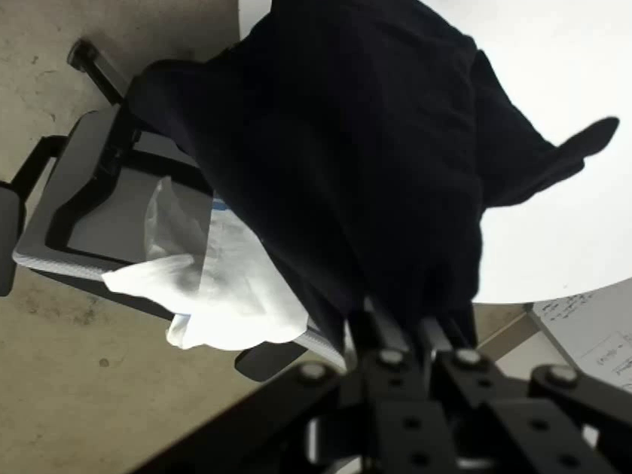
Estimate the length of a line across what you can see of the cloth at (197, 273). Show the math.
Physical size: about 17.3 cm
Edge pixels: (145, 226), (274, 342)
Size in the image = sqrt((274 - 145)^2 + (342 - 226)^2) = 173 px
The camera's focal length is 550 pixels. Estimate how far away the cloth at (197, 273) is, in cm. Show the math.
Distance from the camera = focal length * physical size / size in the image = 550 * 17.3 / 173 = 55.0 cm
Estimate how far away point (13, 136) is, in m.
1.417
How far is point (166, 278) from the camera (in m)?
0.516
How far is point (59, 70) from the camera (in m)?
1.339
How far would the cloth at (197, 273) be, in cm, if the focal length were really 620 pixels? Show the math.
Distance from the camera = focal length * physical size / size in the image = 620 * 17.3 / 173 = 62.0 cm
